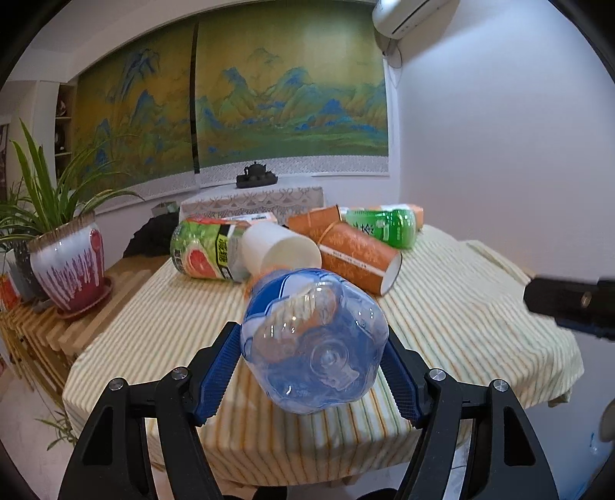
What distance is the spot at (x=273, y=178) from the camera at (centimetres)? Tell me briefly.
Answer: Approximately 127.9 cm.
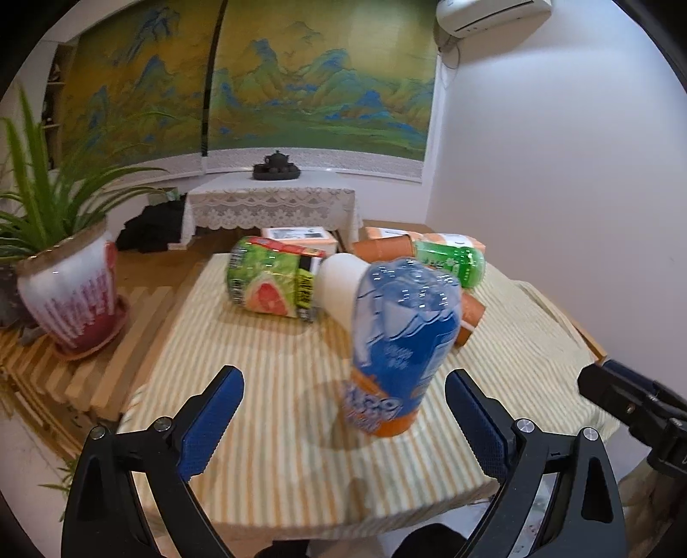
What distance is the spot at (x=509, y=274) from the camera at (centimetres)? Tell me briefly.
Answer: Approximately 107.4 cm.
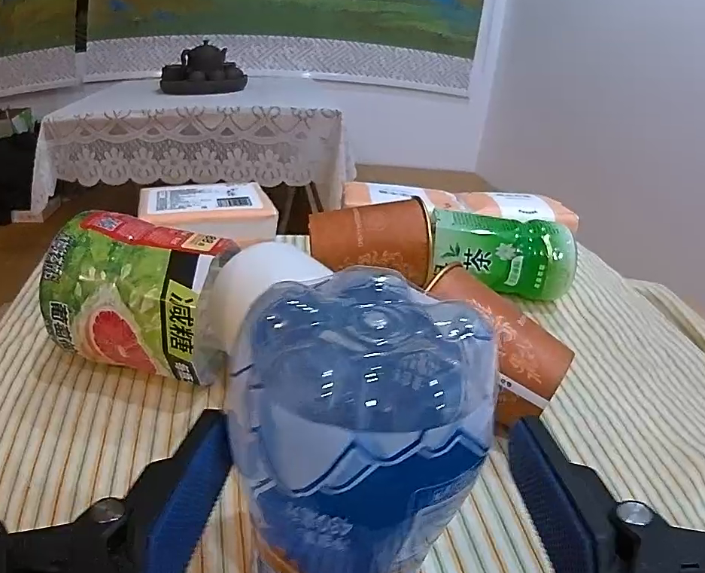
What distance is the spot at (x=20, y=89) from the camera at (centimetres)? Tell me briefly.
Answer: Approximately 129.4 cm.
